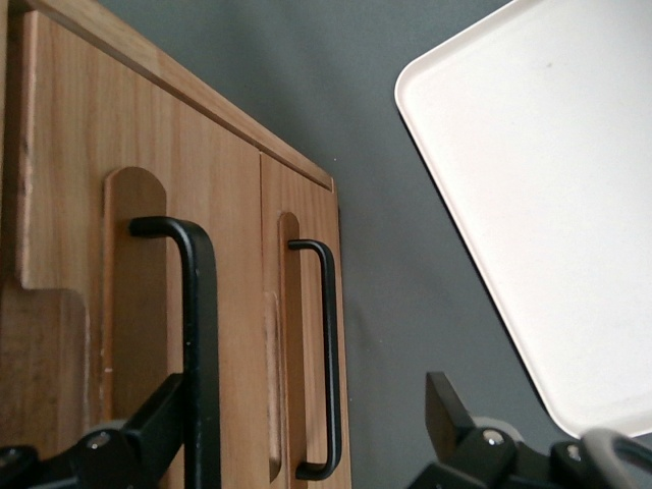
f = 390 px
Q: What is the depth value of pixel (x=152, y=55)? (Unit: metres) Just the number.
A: 0.176
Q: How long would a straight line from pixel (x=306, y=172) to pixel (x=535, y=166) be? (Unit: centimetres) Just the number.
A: 21.1
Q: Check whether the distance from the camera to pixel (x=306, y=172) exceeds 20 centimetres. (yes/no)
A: Yes.
